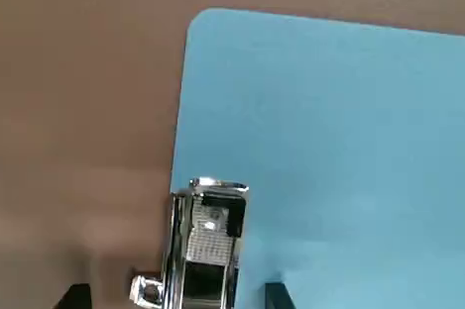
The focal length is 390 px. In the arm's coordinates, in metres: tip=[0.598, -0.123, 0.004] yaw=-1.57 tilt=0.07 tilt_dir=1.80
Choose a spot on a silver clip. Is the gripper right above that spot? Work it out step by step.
Silver clip: at (203, 269)
Spot straight below the gripper: (181, 292)
Offset right in the picture ≈ 0.010 m
Offset up in the picture ≈ 0.016 m
Picture right, in the arm's axes = (cos(yaw), sin(yaw)) = (cos(-1.57), sin(-1.57)) = (0.001, -1.000)
Picture up, in the arm's axes = (-sin(yaw), cos(yaw)) = (1.000, 0.001)
Move = offset right × picture right + offset up × picture up = 0.010 × (0.001, -1.000) + 0.016 × (1.000, 0.001) = (0.016, -0.010) m
New position = tip + move = (0.598, -0.123) + (0.016, -0.010) = (0.614, -0.133) m
Distance to move = √(0.016² + (-0.010)²) = 0.019 m
Lined up (within 0.02 m)? 0.019 < 0.02, so yes
